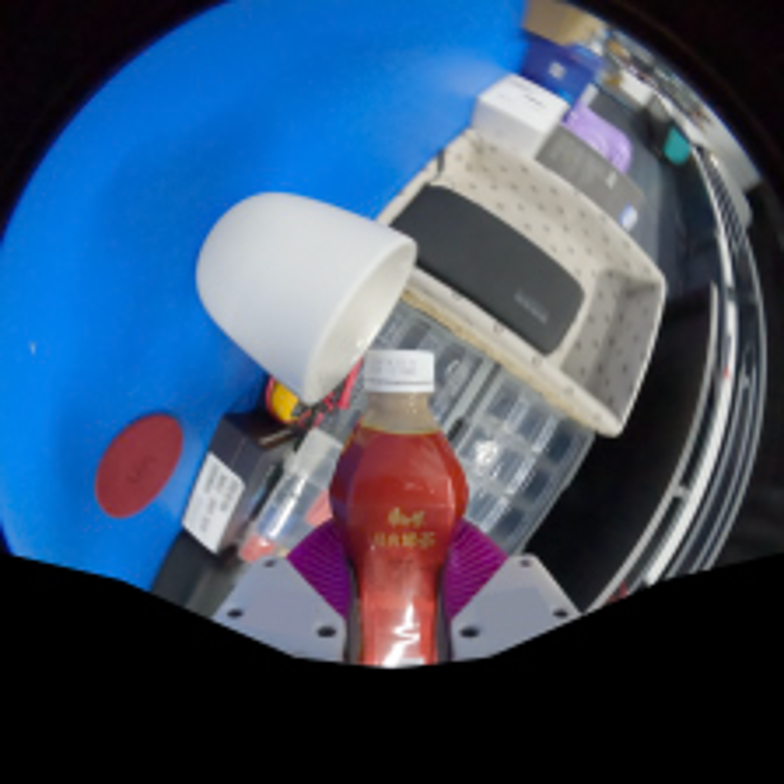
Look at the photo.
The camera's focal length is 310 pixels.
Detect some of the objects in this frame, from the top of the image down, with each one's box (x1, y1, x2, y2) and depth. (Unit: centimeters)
1. white cup: [196, 192, 416, 406], 9.6 cm
2. clear plastic organizer box: [322, 301, 595, 553], 36.6 cm
3. black box: [182, 410, 298, 553], 23.2 cm

